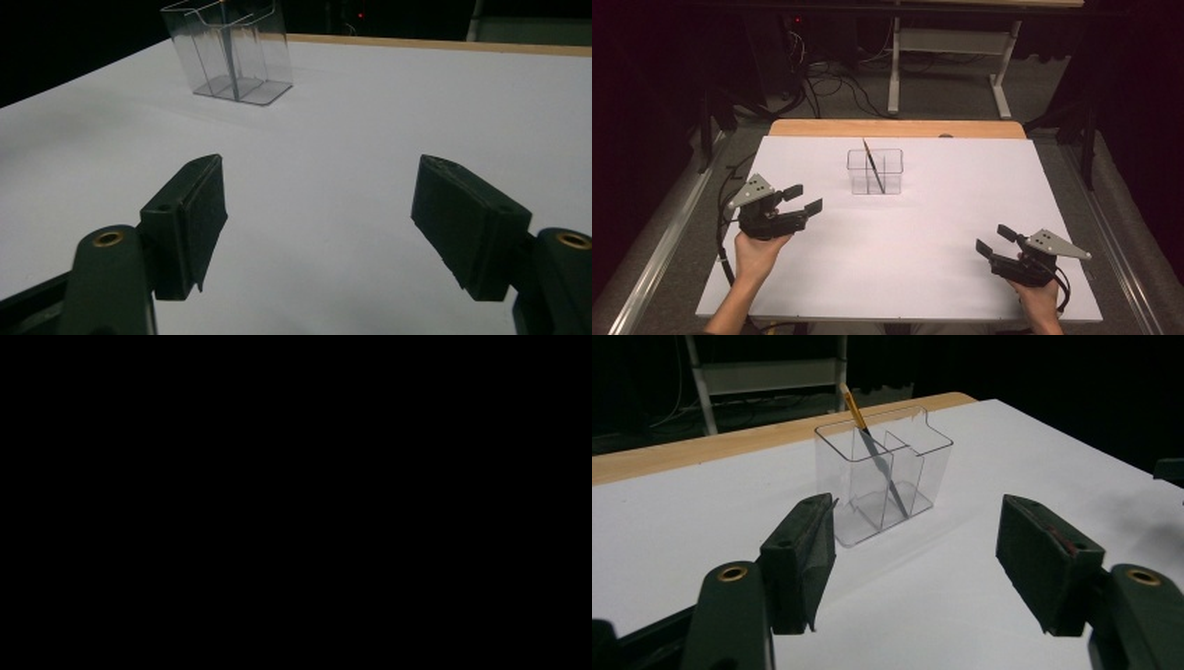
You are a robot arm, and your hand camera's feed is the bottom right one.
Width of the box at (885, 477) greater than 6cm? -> yep
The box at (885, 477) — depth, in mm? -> 267
